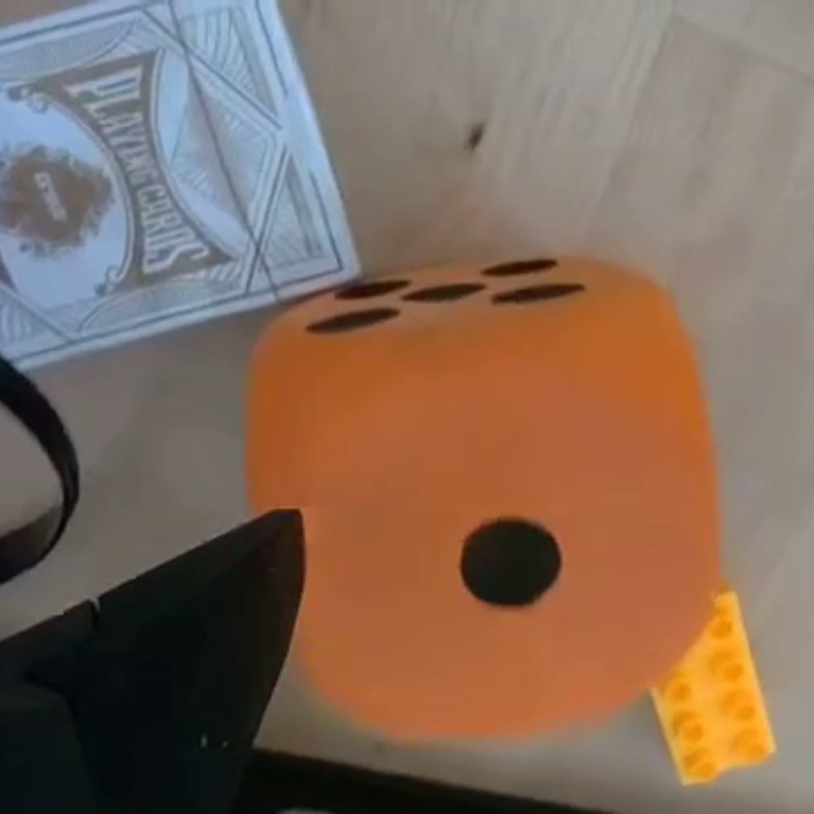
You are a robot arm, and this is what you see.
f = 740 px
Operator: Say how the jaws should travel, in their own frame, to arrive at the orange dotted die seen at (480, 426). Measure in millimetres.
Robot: 14 left, then 13 up, then 11 forward
